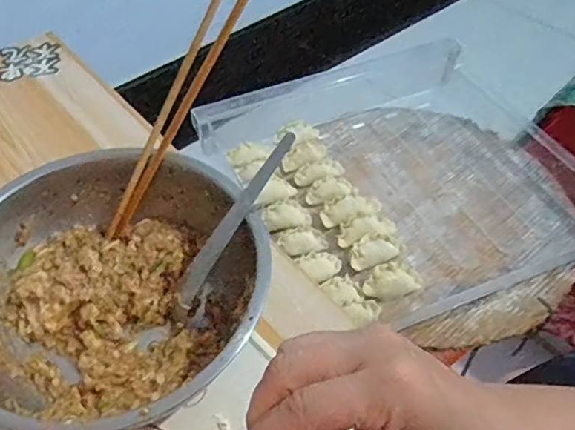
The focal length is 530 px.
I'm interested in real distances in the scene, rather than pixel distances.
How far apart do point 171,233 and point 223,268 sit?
2.12 inches

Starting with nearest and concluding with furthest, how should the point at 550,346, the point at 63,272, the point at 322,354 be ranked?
the point at 322,354 < the point at 63,272 < the point at 550,346

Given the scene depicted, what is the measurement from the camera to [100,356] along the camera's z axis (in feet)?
1.245

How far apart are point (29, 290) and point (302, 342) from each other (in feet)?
0.840

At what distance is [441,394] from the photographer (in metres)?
0.216

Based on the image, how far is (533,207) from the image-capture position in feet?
2.124

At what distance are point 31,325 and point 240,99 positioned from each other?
0.398m

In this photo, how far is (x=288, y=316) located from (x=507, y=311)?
0.818 ft

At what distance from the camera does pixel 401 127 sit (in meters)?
0.740

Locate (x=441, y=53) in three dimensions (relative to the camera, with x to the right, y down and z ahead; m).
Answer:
(0.209, -0.220, 0.771)

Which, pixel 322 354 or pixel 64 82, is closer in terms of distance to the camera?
pixel 322 354

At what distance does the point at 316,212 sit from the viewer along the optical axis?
0.614 m

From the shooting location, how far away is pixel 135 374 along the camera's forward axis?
0.372 metres

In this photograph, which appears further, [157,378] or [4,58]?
[4,58]

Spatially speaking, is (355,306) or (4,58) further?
(4,58)

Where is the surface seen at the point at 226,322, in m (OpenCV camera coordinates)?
(-0.047, 0.083, 0.404)

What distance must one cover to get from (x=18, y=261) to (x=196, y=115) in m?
0.312

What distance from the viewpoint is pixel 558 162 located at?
652 mm

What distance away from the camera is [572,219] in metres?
0.633

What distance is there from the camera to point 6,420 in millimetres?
287

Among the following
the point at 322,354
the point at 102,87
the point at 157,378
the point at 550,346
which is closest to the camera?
the point at 322,354

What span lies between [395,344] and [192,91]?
27.0 centimetres

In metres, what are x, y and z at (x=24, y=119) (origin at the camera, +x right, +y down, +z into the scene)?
(-0.294, -0.106, 0.581)
